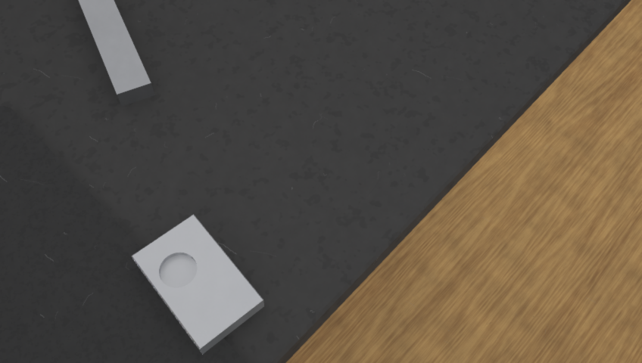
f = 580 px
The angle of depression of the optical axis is 60 degrees.
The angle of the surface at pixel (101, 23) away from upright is 90 degrees.
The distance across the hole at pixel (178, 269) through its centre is 0.8 inches.
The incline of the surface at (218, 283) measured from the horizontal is 0 degrees.
